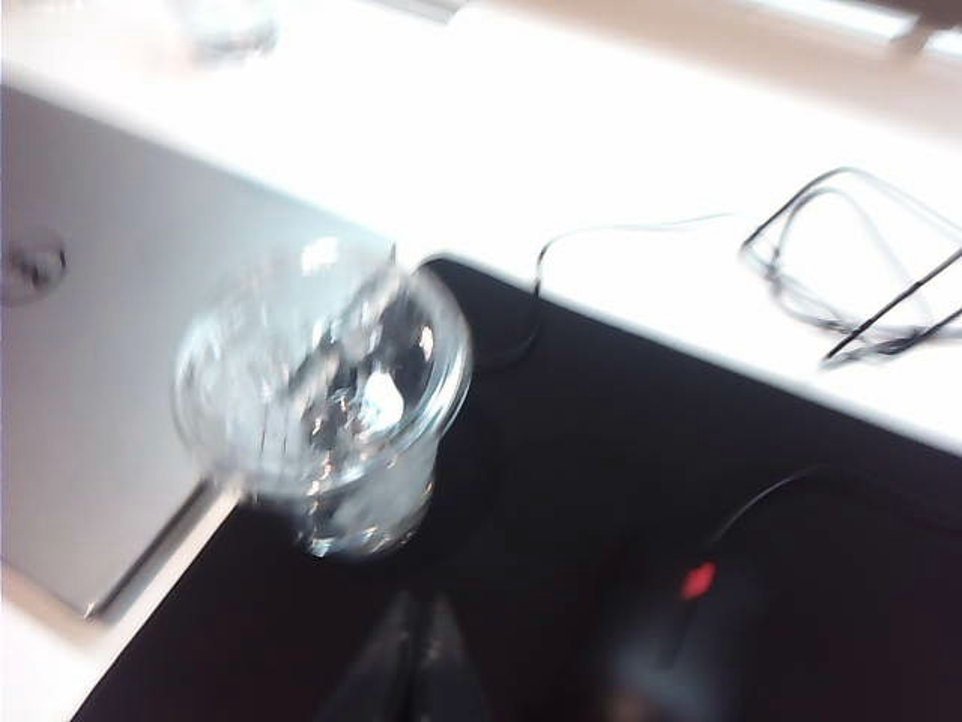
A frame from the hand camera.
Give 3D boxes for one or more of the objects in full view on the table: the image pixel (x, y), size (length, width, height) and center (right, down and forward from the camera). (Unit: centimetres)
- clear glass: [323, 384]; [9.0, 8.6, 11.9]; [-5.1, 3.0, 26.6] cm

